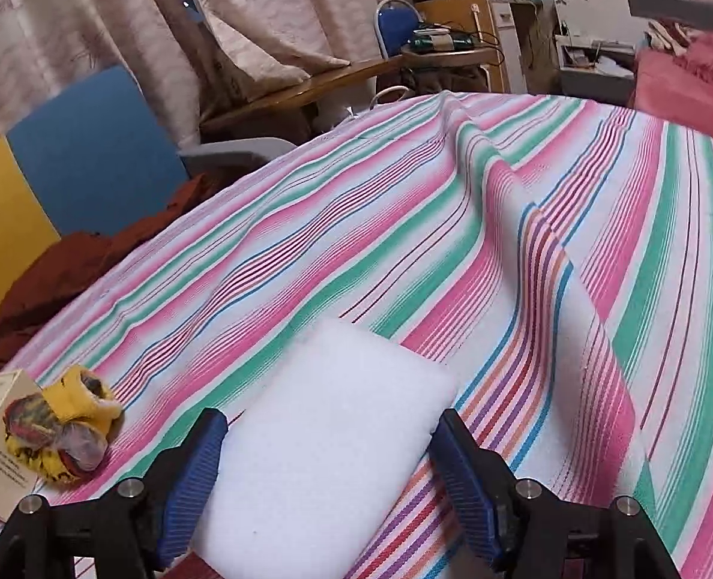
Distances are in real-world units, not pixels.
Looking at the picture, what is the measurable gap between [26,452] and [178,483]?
138mm

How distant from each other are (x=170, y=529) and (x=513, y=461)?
10.2 cm

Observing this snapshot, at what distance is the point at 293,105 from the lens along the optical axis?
2.631 ft

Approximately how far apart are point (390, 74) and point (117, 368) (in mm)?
1130

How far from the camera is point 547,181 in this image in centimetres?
23.6

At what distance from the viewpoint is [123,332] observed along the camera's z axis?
23.7 cm

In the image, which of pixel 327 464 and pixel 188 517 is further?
pixel 327 464

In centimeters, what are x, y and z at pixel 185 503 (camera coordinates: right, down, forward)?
(-4.0, 5.1, 7.0)

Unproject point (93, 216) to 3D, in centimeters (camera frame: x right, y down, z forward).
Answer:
(-62.9, -18.9, 71.7)

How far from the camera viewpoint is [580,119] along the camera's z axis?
32.5 centimetres

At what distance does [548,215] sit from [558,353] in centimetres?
11.9

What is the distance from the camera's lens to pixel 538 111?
0.369m

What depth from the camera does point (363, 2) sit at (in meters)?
1.255

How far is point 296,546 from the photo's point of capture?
0.083 m

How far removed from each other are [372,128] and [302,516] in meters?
0.437

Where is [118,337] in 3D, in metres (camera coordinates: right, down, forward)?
(-0.178, 0.034, 0.234)

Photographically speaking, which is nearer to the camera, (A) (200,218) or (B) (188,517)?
(B) (188,517)

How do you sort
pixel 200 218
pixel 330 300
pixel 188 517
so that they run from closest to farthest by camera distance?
pixel 188 517, pixel 330 300, pixel 200 218

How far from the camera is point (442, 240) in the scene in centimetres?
21.4

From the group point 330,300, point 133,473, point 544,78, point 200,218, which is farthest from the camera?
point 544,78

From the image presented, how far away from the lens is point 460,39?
4.162 feet

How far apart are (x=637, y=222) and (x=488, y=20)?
190.1cm
